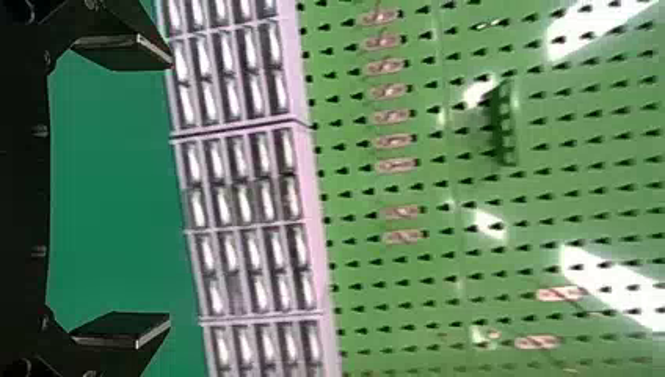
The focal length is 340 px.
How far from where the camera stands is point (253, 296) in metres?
0.595

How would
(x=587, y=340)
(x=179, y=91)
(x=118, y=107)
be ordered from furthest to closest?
1. (x=587, y=340)
2. (x=179, y=91)
3. (x=118, y=107)

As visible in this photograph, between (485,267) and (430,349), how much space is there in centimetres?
21.1

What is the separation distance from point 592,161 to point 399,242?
0.406m

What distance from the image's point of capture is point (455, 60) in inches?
26.31

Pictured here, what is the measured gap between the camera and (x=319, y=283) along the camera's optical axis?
0.615 m

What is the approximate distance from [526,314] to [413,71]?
0.548 meters

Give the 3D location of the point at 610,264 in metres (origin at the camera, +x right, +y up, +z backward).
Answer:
(0.552, -0.145, -0.668)

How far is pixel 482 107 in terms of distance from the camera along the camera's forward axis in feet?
2.200

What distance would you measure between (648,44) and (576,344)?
596 millimetres

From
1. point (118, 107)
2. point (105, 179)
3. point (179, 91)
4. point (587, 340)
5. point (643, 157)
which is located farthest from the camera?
point (587, 340)

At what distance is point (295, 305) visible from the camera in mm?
588

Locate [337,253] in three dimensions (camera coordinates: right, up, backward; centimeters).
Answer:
(0.9, -13.3, -72.9)

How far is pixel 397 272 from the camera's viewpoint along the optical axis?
0.717m

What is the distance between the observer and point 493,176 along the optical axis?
2.276 feet

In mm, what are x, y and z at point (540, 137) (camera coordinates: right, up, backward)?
(406, 107, -662)

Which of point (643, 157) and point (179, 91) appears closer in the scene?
point (179, 91)

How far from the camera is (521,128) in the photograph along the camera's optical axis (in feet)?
1.971

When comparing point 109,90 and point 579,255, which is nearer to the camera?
point 109,90

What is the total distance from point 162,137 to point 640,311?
96.6 cm

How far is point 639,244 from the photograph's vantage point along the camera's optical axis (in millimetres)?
656

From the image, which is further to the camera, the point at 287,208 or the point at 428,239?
the point at 428,239

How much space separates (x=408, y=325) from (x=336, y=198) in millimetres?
320
